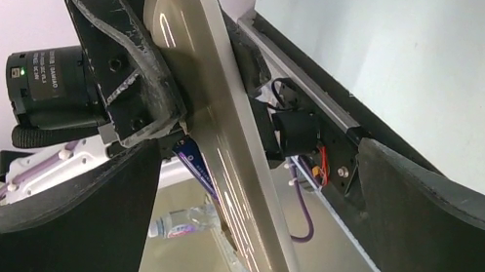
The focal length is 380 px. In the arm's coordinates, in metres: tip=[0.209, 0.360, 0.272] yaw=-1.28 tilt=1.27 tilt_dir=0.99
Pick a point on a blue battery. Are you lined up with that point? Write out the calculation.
Blue battery: at (186, 151)
Spot straight below the gripper: (258, 144)
Error right in the image ≈ -0.014 m
Error up in the image ≈ -0.003 m
Image right, in the arm's axes = (cos(yaw), sin(yaw)) = (cos(-1.28), sin(-1.28)) = (0.287, -0.958)
Image up, in the arm's axes = (-sin(yaw), cos(yaw)) = (0.958, 0.287)
Move = error right × image right + error up × image up = -0.014 × (0.287, -0.958) + (-0.003) × (0.958, 0.287) = (-0.007, 0.013) m
Goal = tip + move = (0.209, 0.360) + (-0.007, 0.013) = (0.202, 0.373) m
Length of the move = √((-0.007)² + 0.013²) = 0.015 m
Lined up (within 0.02 m)? 0.015 < 0.02, so yes
